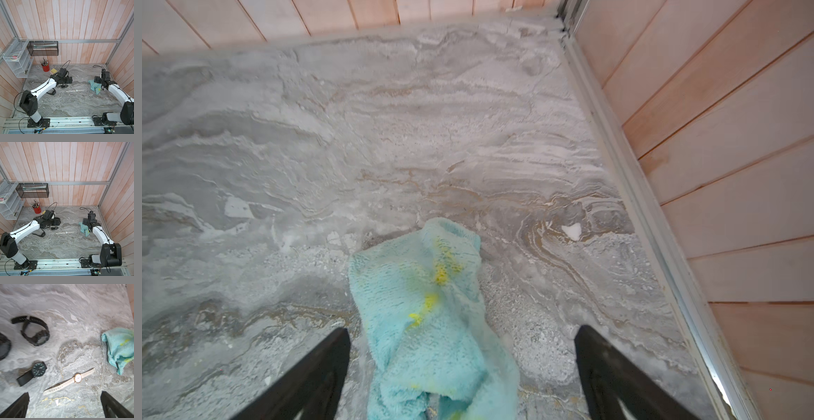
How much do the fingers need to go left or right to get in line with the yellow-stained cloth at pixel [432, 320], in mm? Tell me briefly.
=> 28 mm to the left, roughly.
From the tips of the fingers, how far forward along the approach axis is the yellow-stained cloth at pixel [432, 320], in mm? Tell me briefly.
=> Roughly 54 mm ahead of the tips.
